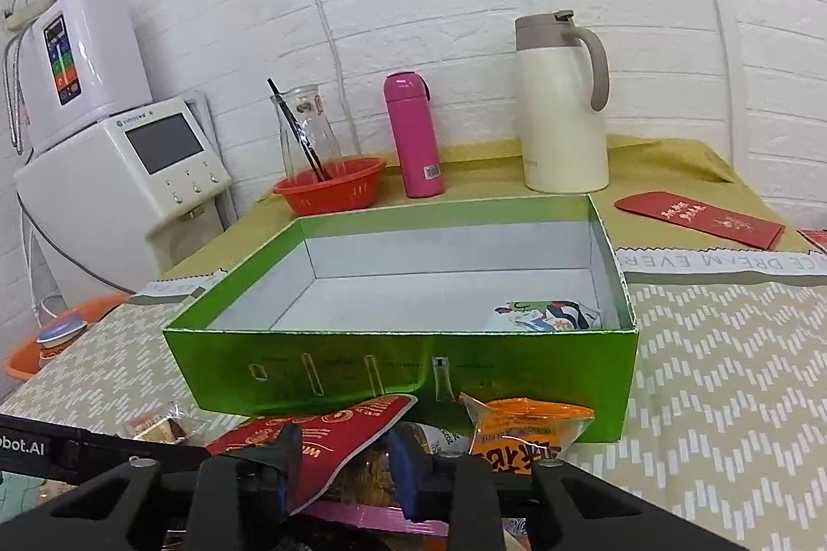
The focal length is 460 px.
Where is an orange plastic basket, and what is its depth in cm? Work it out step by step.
Location: (357, 188)
Opposite edges: (279, 194), (379, 179)
Apparent size = √((379 − 279)² + (194 − 179)²) = 101 px
Actual size ≈ 15.7 cm
Distance = focal length × actual size ÷ apparent size = 460 × 15.7 ÷ 101 = 71.5 cm
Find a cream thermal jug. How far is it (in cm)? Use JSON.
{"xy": [563, 86], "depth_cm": 50.0}
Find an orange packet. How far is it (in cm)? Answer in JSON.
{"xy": [516, 433], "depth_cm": 17.8}
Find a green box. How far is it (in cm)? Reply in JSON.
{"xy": [346, 309], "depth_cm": 40.5}
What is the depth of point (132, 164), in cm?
68.4
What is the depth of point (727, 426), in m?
0.18
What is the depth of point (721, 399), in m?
0.20
